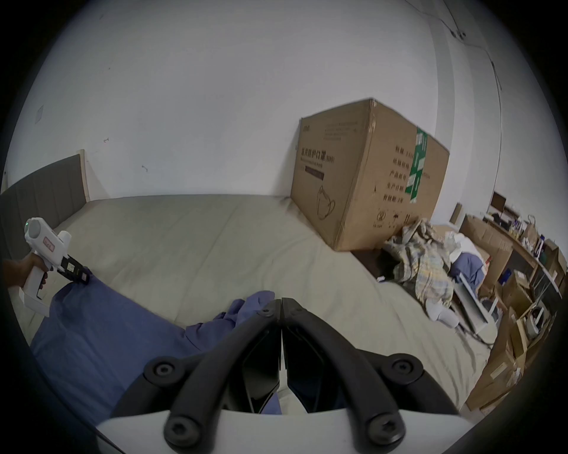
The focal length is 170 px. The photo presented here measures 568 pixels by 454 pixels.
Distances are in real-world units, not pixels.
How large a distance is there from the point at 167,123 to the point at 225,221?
69.0 centimetres

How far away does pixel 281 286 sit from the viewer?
37.0 centimetres

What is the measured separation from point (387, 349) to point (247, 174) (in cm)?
97.7

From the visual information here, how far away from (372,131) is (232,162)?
29.02 inches

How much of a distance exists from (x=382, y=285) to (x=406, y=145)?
44.3 centimetres

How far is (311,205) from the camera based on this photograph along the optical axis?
723 millimetres

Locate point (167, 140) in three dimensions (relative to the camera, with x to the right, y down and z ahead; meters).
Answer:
(-0.650, -0.483, 0.709)

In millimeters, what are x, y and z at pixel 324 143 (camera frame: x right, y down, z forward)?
(159, -338, 609)

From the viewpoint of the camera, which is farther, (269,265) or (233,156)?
(233,156)

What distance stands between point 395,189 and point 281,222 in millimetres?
447

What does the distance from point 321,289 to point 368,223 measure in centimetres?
28.5

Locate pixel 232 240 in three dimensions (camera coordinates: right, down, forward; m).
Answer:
(-0.161, 0.040, 0.509)

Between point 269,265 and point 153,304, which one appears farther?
point 269,265

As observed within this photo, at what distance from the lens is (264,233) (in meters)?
0.581

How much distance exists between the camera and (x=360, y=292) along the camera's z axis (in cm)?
37.5

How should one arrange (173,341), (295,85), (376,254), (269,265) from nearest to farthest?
1. (173,341)
2. (269,265)
3. (376,254)
4. (295,85)

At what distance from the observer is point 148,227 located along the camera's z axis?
1.612ft

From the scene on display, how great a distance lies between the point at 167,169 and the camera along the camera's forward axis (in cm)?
78.4

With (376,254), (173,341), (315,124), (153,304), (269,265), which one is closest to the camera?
(173,341)

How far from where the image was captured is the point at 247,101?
0.725 metres

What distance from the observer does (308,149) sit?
75.9cm

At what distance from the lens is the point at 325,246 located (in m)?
0.563

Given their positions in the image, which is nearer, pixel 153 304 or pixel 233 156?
pixel 153 304
